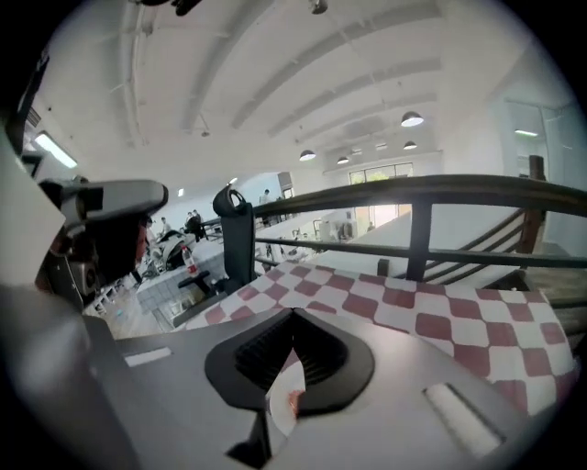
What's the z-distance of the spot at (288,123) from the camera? The spot at (288,123) is at a depth of 149.6 inches.
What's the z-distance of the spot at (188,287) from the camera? The spot at (188,287) is at a depth of 32.7 inches.
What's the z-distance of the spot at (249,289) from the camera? The spot at (249,289) is at a depth of 19.2 inches.
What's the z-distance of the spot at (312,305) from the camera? The spot at (312,305) is at a depth of 14.0 inches.
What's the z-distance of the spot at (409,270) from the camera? The spot at (409,270) is at a depth of 14.4 inches.
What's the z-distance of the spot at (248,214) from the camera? The spot at (248,214) is at a depth of 23.7 inches.
